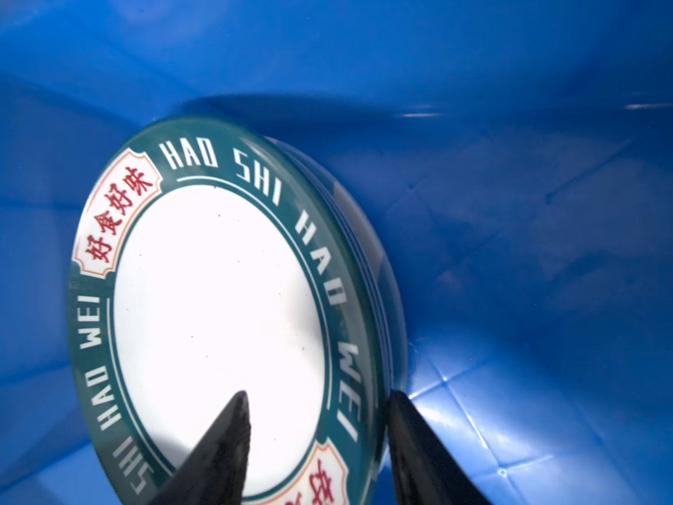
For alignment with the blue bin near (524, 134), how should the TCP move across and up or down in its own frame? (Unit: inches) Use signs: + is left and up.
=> -3.1, +2.9
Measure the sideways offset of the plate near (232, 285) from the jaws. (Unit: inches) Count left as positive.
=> +1.6
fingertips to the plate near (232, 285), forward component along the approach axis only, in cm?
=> 5.2
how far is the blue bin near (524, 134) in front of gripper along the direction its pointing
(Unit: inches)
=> 2.0
